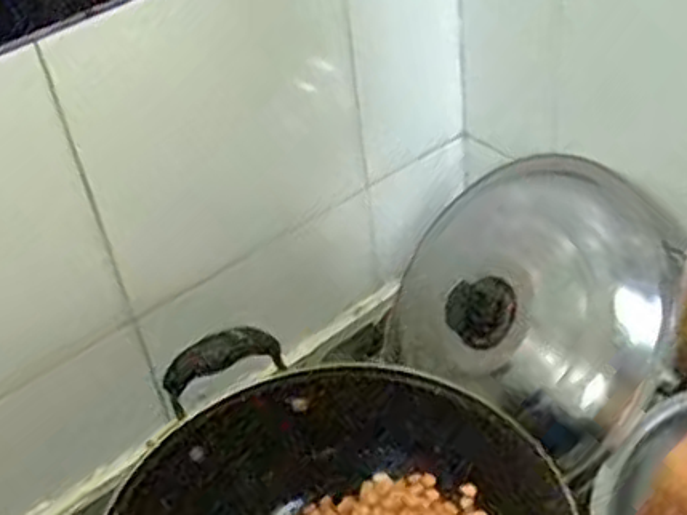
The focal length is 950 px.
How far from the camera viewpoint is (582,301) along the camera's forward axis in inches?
30.54

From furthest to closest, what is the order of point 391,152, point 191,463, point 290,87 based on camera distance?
1. point 391,152
2. point 290,87
3. point 191,463

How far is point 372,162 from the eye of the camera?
861 millimetres

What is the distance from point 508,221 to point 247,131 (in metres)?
0.232

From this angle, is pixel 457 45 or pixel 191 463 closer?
pixel 191 463

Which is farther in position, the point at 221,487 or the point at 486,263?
the point at 486,263

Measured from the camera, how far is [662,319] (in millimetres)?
750

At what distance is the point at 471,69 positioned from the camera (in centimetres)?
86.5

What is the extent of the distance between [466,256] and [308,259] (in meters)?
0.147

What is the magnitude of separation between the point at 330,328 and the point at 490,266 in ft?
0.619

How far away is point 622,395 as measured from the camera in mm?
769

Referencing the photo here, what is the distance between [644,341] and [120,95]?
44.9cm

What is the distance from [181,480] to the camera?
0.690 metres

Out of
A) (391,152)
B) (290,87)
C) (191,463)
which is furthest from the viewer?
(391,152)

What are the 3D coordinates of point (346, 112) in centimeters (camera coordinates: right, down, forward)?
(0.3, -12.6, 82.6)

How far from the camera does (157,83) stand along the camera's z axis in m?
0.703

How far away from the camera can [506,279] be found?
2.633 feet

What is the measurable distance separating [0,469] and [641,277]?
1.764ft

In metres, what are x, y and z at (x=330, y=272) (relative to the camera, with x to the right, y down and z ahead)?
(-0.012, 0.014, 0.898)

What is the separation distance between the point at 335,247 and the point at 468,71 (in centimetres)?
20.3

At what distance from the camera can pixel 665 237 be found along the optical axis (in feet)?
2.482

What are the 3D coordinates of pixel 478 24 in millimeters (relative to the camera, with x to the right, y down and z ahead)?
(117, -203, 826)

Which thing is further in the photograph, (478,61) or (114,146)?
(478,61)
